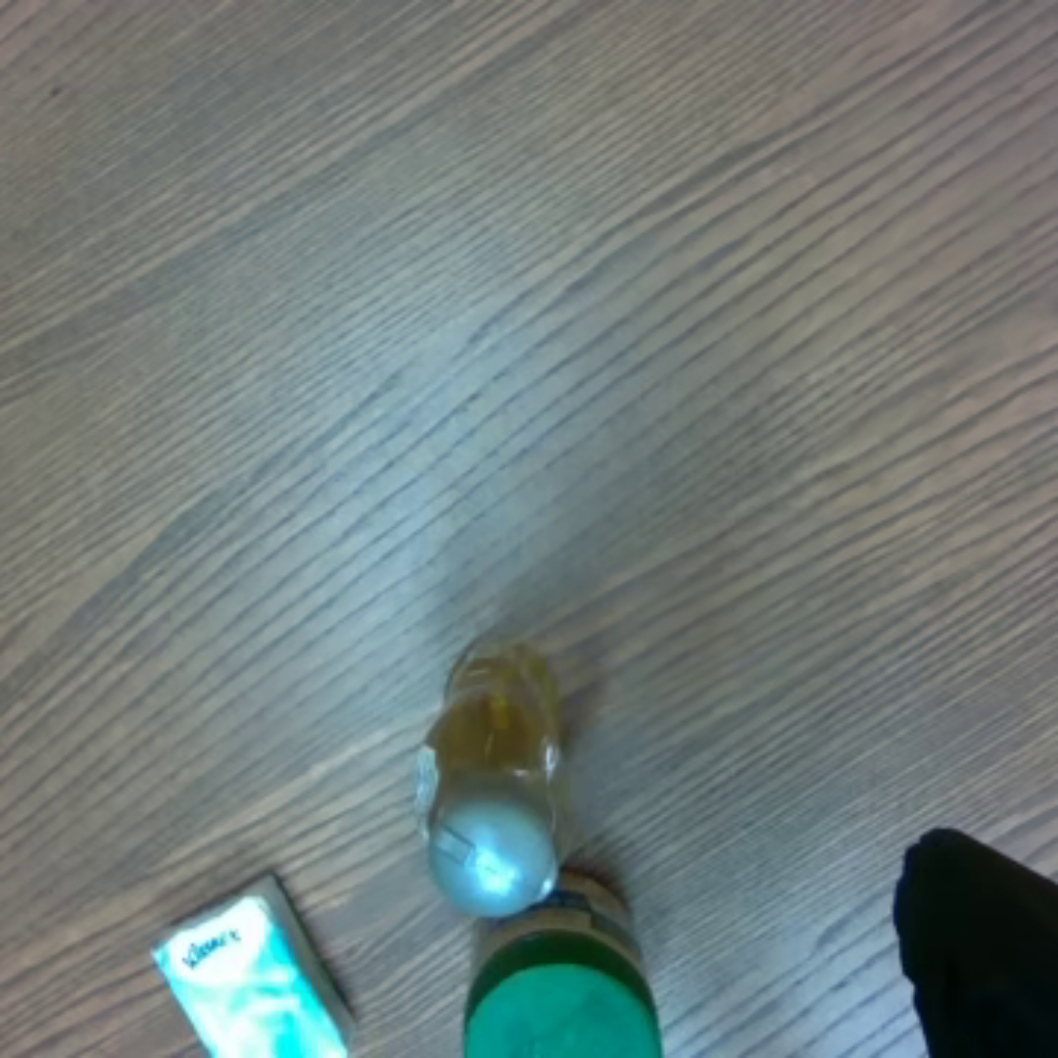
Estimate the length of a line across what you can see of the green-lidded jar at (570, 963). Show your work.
Physical size ~ 5.7 cm
Endpoints: (474, 963), (642, 963)
Size in pixels = 642 - 474 = 168 px
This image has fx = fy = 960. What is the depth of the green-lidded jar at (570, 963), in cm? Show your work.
Distance from the camera = focal length * physical size / size in pixels = 960 * 5.7 / 168 = 32.6 cm
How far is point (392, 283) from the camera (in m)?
0.39
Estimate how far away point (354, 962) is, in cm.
39.9
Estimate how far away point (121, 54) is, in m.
0.40
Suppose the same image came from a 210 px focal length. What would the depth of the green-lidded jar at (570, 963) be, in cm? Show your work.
Distance from the camera = focal length * physical size / size in pixels = 210 * 5.7 / 168 = 7.1 cm
